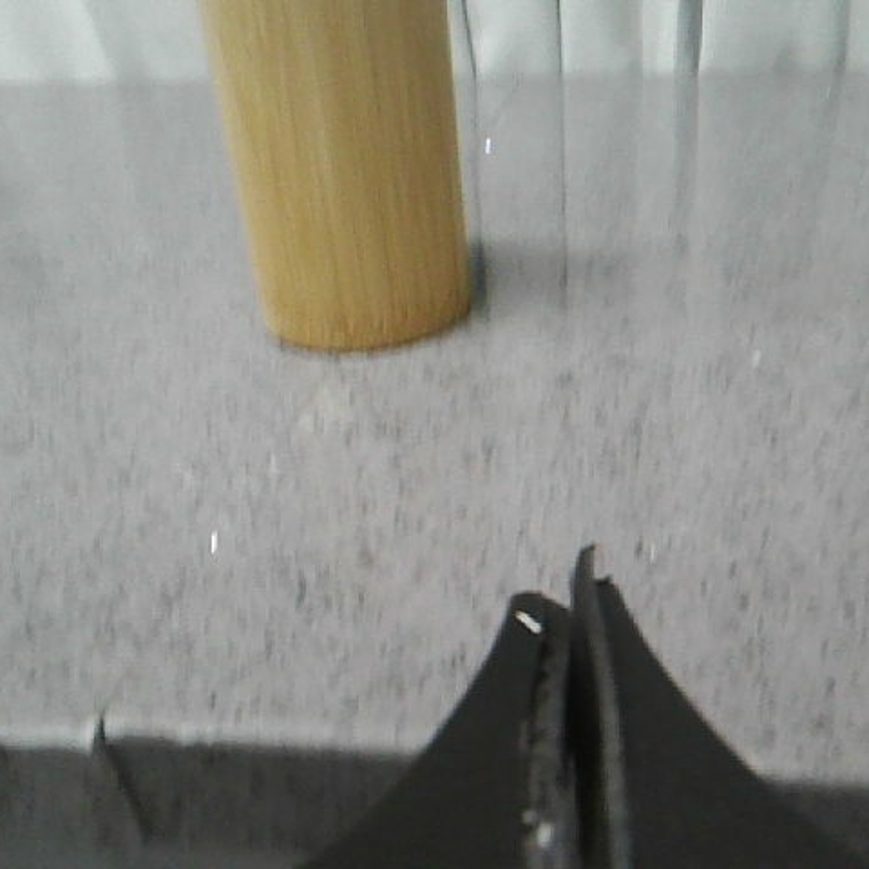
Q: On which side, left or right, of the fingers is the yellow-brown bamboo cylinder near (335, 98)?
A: Left, no doubt.
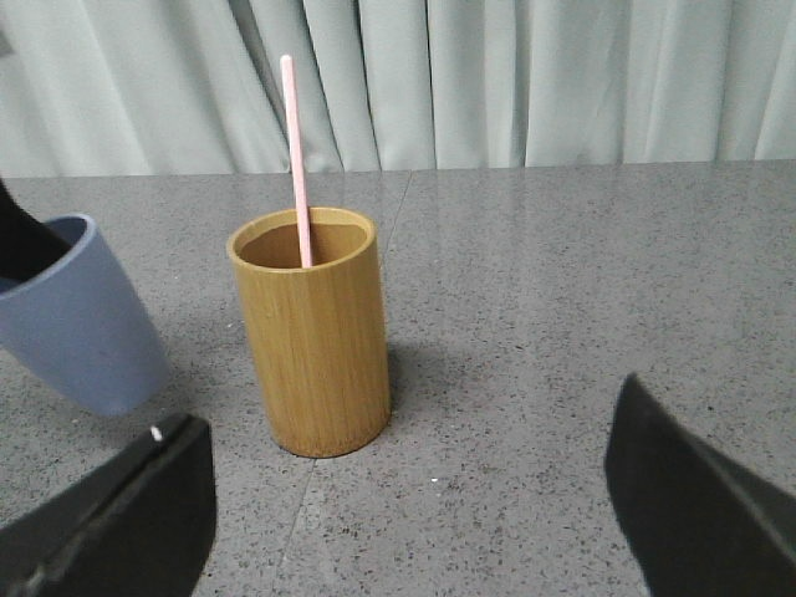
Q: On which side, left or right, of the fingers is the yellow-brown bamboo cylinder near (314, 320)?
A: Left, no doubt.
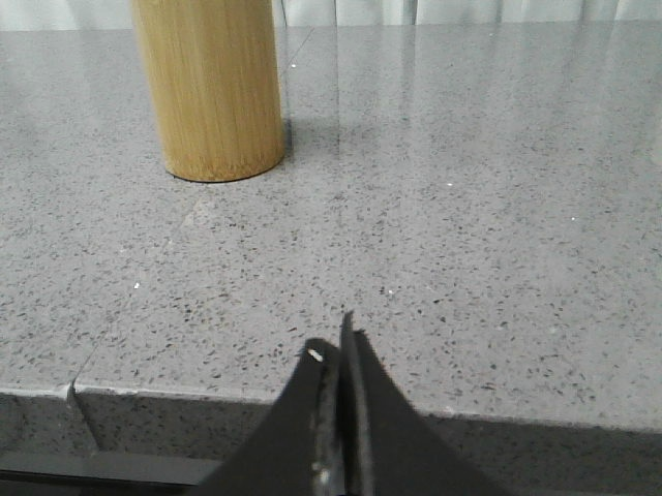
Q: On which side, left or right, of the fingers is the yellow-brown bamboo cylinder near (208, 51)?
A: Left, no doubt.
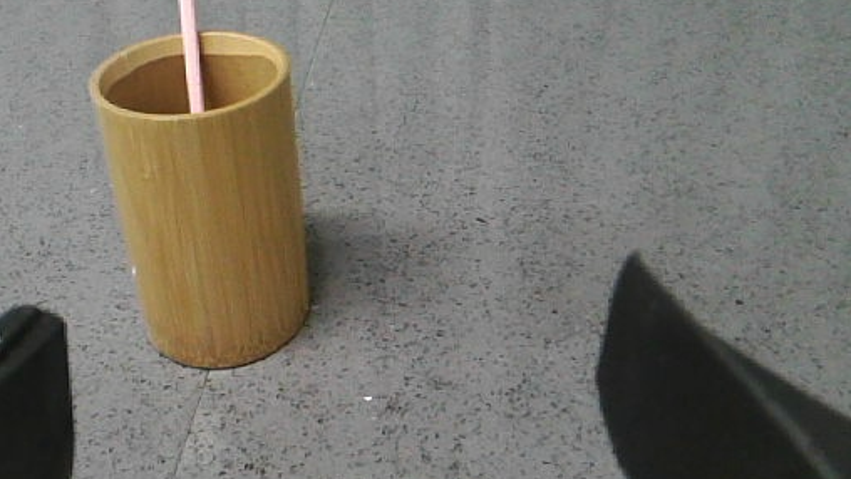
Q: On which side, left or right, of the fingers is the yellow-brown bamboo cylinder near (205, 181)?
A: Left, no doubt.
